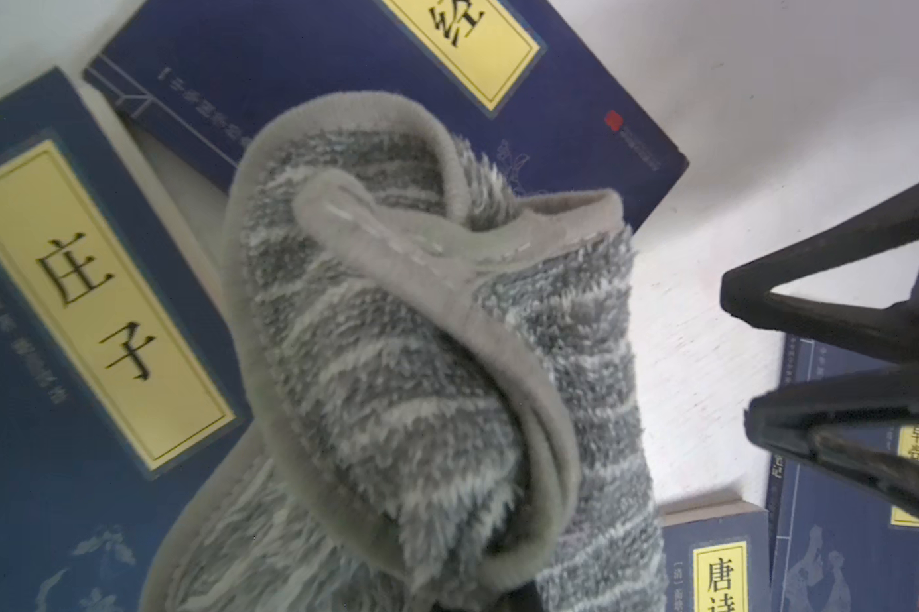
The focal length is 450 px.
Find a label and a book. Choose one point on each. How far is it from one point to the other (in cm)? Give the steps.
Label: at (39, 221), depth ≈ 12.7 cm
Book: at (308, 3), depth ≈ 15.9 cm
Offset across the image ≈ 10.1 cm
Depth offset = 15.9 − 12.7 = 3.2 cm
Total distance = √(offset across the image² + depth offset²) = √(10.1² + 3.2²) = 10.6 cm
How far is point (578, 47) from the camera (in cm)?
18.0
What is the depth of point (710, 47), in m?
0.23
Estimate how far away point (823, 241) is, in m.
0.14
